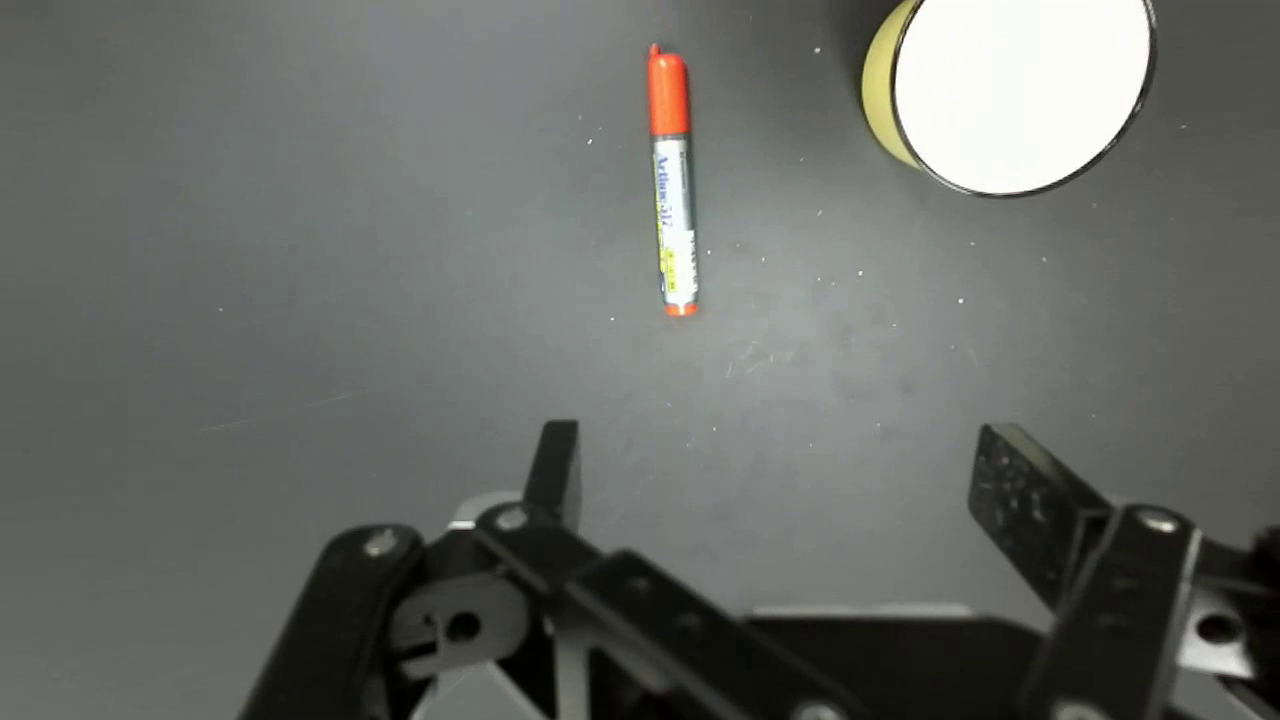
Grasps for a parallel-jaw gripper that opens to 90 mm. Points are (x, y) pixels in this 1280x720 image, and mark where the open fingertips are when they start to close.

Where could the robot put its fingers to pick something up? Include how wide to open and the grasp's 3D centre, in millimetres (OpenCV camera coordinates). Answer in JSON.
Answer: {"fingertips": [[636, 191], [715, 185]], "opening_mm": 41, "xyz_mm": [17, -92, 387]}

